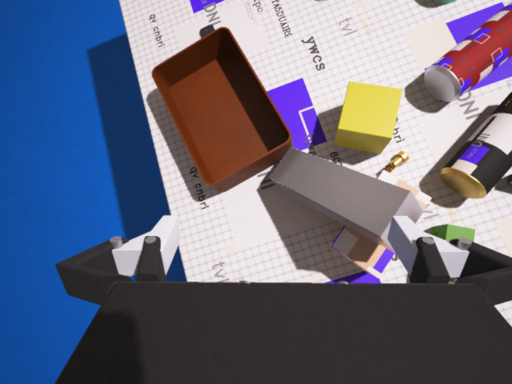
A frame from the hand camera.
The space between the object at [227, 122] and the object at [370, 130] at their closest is 2.2 inches.
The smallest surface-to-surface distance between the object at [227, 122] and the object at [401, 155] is 4.6 inches.
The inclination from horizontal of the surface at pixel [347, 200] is 35°.
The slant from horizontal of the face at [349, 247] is 0°.
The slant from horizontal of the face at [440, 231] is 90°.
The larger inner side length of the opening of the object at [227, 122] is 7.5 inches.
